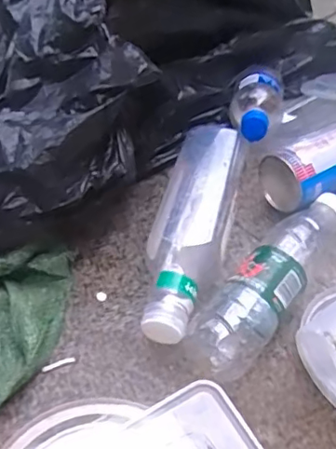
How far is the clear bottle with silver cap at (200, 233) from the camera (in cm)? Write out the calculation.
Endpoints: (212, 124), (162, 344)
Physical span ~ 23.1 cm
Span in pixels = sqrt((212 - 162)**2 + (344 - 124)**2) = 226 px
Focal length ~ 560 px
Distance = focal length * physical span / span in pixels = 560 * 23.1 / 226 = 57.2 cm
